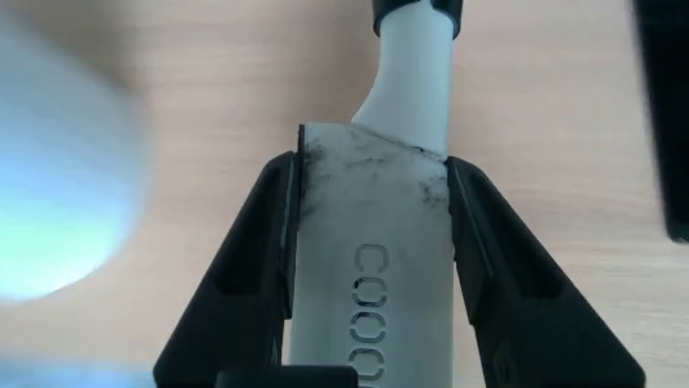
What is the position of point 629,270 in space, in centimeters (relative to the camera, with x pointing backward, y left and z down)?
(-25.2, -17.1, 4.6)

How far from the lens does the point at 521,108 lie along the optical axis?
293mm

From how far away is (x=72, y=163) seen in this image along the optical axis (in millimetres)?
249

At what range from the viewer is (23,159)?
0.217 meters

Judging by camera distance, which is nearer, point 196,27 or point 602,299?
point 602,299

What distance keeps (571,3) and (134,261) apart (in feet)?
1.254

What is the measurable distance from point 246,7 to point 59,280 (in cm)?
26.6

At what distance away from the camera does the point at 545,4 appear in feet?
1.035

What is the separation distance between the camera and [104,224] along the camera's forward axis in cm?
28.8

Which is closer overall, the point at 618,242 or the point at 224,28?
the point at 618,242

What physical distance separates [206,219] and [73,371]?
0.455 ft

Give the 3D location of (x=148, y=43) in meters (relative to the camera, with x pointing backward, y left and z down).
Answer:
(-0.373, 0.179, -0.138)

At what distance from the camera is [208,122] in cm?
33.5

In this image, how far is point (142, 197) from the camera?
1.030ft

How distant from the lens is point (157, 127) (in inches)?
13.44

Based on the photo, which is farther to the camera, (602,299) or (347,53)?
(347,53)

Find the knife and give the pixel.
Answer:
[374, 276]

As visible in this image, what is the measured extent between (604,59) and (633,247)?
5.30 inches
